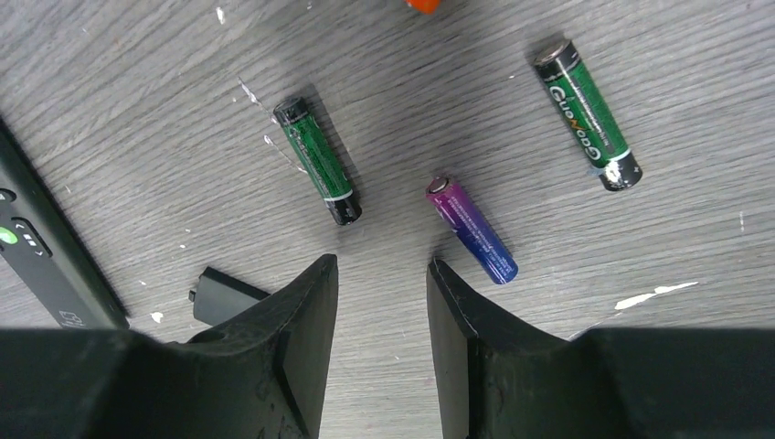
**Question:** How far do the fingertips need to slide left or right to match up with the purple battery at (456, 208)?
**Answer:** 2.4 centimeters to the right

**Question:** How far would the fingers have to move in a straight line to touch the green battery at (560, 68)?
**Answer:** 8.9 centimeters

**Question:** Quick one: fingertip distance to the slim black remote control at (44, 253)?
**Answer:** 15.1 centimeters

